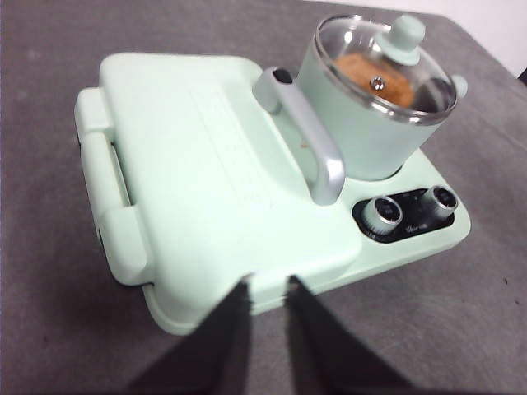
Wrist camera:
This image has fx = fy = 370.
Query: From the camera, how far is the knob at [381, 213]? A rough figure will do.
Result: 350 millimeters
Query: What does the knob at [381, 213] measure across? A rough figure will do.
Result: 34 millimeters
